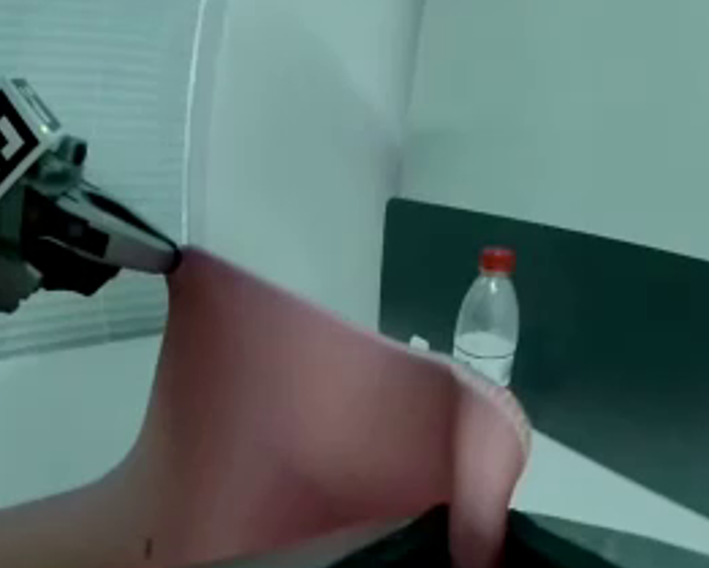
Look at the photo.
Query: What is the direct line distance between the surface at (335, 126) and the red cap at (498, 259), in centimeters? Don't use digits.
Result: fifty-eight centimetres
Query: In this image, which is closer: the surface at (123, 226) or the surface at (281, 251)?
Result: the surface at (123, 226)
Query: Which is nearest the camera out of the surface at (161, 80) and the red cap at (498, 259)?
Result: the red cap at (498, 259)
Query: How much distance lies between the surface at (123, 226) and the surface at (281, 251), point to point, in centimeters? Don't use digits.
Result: fifty-three centimetres
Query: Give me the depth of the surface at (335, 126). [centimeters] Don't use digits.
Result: eighty-four centimetres
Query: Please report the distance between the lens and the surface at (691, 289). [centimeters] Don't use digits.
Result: twenty-eight centimetres
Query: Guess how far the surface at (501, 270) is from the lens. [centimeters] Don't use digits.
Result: thirty-seven centimetres
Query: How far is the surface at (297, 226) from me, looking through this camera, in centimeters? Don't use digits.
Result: eighty-five centimetres
